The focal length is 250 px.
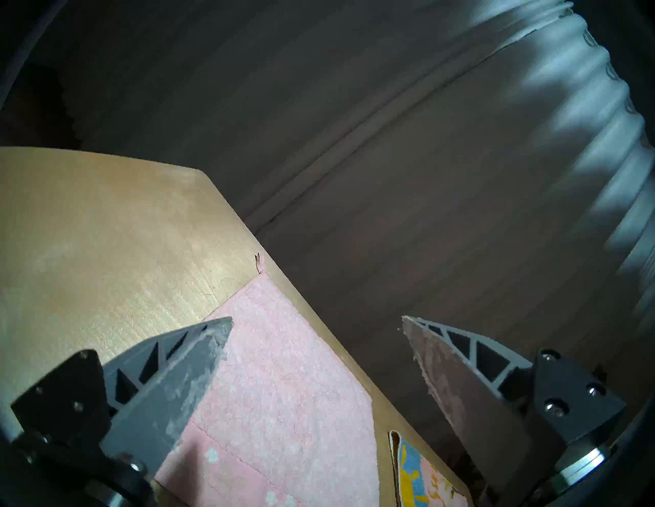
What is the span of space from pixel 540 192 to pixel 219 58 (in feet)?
4.94

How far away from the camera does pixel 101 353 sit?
0.490ft

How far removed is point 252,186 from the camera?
103.0cm

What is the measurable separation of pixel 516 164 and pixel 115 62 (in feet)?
6.58

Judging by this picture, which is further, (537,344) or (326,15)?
(537,344)

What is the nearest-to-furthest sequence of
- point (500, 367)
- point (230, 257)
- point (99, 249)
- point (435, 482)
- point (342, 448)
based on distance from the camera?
point (500, 367), point (99, 249), point (342, 448), point (230, 257), point (435, 482)

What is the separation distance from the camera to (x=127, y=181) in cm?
27.8

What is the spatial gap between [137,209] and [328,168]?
0.82 m

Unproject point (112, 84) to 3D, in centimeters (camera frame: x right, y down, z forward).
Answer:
(-107.9, -85.9, 99.7)

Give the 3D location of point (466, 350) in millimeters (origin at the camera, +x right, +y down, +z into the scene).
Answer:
(49, 33, 79)

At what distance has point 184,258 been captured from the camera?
0.961 ft

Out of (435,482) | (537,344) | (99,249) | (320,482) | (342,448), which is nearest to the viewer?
(99,249)

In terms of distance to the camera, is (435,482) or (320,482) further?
(435,482)

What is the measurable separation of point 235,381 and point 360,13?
1.31 m

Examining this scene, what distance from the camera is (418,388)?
1117 mm

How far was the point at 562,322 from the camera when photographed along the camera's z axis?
1.00m

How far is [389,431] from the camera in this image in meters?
0.46

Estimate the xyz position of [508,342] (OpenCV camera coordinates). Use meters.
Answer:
(0.860, 0.418, 1.040)

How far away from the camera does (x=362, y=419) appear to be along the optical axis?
388 mm

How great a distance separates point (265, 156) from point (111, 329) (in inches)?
37.64

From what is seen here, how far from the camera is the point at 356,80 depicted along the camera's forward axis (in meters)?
0.93

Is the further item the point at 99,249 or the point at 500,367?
the point at 99,249
